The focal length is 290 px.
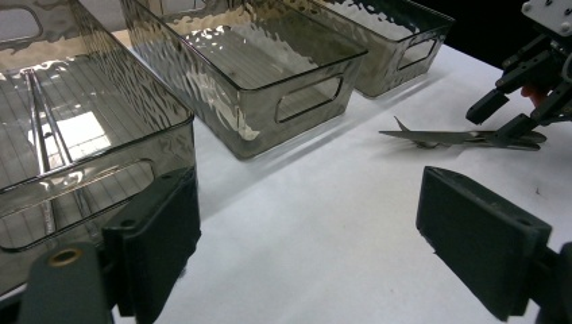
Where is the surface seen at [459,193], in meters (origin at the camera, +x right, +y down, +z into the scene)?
(0.047, 0.008, 0.079)

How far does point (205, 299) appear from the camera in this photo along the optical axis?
185mm

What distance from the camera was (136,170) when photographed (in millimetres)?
245

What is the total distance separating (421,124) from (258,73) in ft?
0.690

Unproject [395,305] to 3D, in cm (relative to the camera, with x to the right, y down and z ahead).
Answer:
(7.5, 9.7, 19.8)

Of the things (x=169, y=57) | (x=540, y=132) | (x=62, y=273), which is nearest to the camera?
(x=62, y=273)

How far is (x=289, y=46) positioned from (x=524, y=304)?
36.1 cm

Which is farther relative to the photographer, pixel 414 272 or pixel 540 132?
pixel 540 132

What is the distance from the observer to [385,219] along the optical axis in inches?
9.70

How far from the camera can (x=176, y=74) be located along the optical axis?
0.991 ft

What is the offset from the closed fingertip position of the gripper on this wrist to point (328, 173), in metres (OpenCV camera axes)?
(0.030, 0.003, 0.162)

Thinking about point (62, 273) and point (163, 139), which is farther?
point (163, 139)

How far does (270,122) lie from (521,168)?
11.08 inches

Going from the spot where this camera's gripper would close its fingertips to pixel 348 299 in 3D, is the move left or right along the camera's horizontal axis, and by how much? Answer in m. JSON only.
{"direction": "right", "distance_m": 0.033}

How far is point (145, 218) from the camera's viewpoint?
0.066m

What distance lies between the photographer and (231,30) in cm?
45.2

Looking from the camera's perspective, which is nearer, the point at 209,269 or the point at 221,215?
the point at 209,269

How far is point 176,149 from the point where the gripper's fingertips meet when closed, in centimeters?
11.4

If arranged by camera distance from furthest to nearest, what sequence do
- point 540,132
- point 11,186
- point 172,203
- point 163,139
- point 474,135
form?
point 540,132, point 474,135, point 163,139, point 11,186, point 172,203

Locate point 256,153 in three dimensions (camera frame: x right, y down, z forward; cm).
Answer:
(-2.7, -0.8, 27.3)

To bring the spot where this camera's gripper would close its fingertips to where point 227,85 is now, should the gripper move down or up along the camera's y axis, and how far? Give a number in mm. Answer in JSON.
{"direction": "up", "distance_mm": 67}

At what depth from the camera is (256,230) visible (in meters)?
0.224

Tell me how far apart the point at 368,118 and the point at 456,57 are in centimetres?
27.9

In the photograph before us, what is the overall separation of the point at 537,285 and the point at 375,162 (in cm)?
23.4

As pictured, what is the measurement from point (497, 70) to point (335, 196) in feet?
1.390

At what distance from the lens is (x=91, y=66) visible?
0.336 metres

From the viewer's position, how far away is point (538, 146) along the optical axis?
34.5 cm
